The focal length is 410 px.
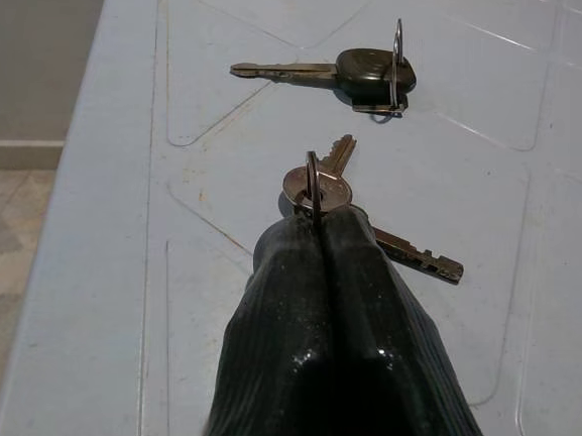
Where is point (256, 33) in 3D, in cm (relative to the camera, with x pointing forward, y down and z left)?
(19.3, -8.8, 1.7)

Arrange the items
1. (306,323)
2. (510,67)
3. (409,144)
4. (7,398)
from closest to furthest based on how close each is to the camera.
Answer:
(306,323) < (7,398) < (409,144) < (510,67)

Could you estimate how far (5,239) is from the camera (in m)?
0.900

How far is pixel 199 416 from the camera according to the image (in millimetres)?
88

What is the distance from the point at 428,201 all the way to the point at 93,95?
0.418 ft

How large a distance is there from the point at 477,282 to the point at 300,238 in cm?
6.9

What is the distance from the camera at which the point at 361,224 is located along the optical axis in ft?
0.299

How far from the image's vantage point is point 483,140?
0.164 metres

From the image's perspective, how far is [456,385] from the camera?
2.40 inches

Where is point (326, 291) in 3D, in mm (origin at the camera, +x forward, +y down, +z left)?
(69, 12, -6)

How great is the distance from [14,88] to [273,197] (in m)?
1.005

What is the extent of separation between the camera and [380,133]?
157mm

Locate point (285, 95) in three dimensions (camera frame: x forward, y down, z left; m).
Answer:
(0.165, -0.050, 0.002)

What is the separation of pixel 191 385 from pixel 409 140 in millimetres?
116

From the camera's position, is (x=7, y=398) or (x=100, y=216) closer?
(x=7, y=398)

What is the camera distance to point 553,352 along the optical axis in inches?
4.33

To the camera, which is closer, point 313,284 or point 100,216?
point 313,284

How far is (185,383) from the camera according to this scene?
0.302 ft

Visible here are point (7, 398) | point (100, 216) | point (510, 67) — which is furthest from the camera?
point (510, 67)

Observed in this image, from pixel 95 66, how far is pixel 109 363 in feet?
0.400

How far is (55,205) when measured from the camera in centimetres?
11.8

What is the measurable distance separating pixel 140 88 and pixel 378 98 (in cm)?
9.4

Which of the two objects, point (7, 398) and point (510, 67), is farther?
point (510, 67)
